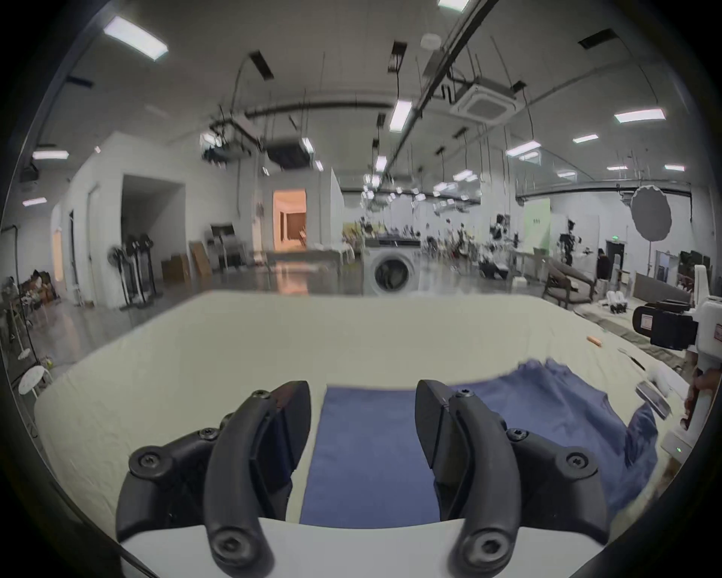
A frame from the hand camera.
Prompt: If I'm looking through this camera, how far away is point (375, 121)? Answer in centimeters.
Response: That's 641.0 cm.

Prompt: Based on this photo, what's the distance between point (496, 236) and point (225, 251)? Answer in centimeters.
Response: Just about 704.1 cm.

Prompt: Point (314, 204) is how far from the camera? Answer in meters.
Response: Roughly 6.541 m.

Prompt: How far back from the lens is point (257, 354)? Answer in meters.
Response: 0.508 m or so.

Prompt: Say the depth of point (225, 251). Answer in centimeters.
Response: Estimated at 507.0 cm.

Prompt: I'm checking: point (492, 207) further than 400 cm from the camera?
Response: Yes

